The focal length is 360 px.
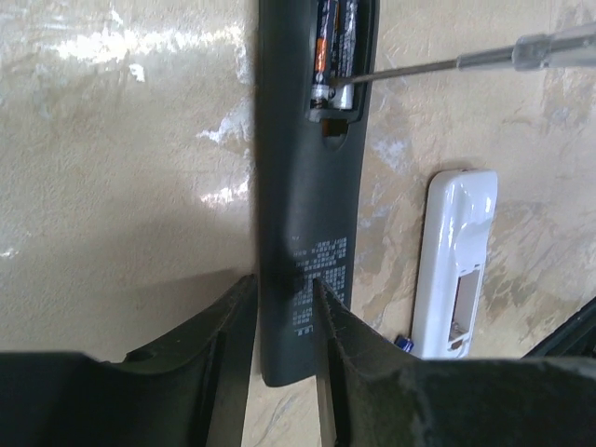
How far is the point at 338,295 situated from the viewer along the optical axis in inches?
6.69

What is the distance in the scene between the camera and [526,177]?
0.258 m

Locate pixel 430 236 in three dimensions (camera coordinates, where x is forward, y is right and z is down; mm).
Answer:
(206, 72, 5)

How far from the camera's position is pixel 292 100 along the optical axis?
129 millimetres

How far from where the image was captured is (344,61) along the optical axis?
0.134 metres

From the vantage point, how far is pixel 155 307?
14.2cm

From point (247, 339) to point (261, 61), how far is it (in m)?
0.099

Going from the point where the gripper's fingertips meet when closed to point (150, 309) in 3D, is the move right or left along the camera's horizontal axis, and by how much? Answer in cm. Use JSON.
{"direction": "left", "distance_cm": 5.2}

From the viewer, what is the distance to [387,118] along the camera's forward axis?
17.6 centimetres

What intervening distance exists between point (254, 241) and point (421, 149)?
10.4 centimetres

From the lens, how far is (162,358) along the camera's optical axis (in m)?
0.071

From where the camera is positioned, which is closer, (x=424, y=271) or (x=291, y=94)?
(x=291, y=94)

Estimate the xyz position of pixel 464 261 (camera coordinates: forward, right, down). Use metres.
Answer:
(0.208, 0.092, 0.020)

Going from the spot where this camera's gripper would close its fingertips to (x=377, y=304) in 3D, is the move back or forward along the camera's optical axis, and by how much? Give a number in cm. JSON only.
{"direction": "forward", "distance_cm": 6.4}

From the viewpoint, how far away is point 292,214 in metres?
0.144

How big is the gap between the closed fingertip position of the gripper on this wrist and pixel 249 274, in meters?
0.020

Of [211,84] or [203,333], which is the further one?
[211,84]

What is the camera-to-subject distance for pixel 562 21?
229 millimetres

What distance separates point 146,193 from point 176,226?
0.017 m

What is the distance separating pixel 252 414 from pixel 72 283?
110 mm

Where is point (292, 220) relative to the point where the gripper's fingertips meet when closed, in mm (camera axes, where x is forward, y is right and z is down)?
(-4, 4, -27)

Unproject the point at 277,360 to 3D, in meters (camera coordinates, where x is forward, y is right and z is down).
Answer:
(0.166, -0.012, 0.062)

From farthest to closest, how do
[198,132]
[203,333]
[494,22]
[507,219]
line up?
[507,219], [494,22], [198,132], [203,333]

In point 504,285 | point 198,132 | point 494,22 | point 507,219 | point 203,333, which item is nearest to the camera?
point 203,333

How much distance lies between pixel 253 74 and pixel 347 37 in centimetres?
3.7

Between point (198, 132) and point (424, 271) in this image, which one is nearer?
point (198, 132)

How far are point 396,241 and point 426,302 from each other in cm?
4.5
